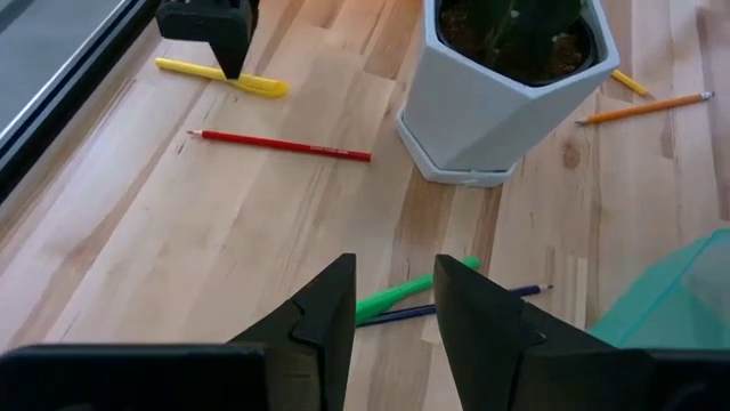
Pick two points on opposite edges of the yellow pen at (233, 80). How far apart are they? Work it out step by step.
True size ≈ 13.4 cm
Endpoints: (157, 65), (286, 91)
Size in the image = sqrt((286 - 157)^2 + (91 - 65)^2) = 132 px
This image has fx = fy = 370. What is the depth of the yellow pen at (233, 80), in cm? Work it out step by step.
Distance from the camera = focal length * true size / size in the image = 370 * 13.4 / 132 = 37.6 cm
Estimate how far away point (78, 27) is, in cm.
147.6
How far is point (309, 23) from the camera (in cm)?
42.0
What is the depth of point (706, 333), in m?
0.315
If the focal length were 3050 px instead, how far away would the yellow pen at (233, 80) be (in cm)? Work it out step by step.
Distance from the camera = focal length * true size / size in the image = 3050 * 13.4 / 132 = 309.6 cm
